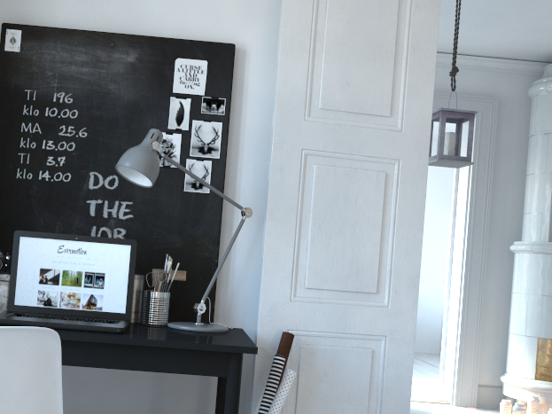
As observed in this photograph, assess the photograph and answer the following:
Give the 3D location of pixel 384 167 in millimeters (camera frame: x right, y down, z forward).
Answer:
(436, -156, 3244)

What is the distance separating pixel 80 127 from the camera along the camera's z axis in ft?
10.3

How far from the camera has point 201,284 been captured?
125 inches

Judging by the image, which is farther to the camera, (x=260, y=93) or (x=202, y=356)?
(x=260, y=93)

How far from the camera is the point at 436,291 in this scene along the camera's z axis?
10537mm

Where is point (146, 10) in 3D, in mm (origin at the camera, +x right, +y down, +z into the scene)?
(-537, -814, 3265)

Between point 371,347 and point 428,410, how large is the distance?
3.12m

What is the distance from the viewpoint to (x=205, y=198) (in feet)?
10.5

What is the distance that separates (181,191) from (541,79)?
4.04 meters

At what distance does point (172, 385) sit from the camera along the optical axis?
125 inches

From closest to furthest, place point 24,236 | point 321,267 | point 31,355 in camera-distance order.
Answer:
point 31,355 < point 24,236 < point 321,267

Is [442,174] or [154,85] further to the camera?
[442,174]

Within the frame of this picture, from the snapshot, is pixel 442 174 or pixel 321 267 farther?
pixel 442 174

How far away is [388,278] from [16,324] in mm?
1503

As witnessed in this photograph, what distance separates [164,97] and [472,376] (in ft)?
13.8

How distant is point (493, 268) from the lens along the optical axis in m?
6.52

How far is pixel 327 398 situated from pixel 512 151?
4058 mm

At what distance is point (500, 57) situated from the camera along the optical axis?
6503mm

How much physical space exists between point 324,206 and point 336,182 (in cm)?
11

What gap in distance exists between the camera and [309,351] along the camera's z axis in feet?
10.2

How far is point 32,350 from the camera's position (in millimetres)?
1920

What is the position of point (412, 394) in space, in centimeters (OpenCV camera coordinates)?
(116, 161, 675)

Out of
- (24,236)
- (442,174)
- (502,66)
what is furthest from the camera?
(442,174)
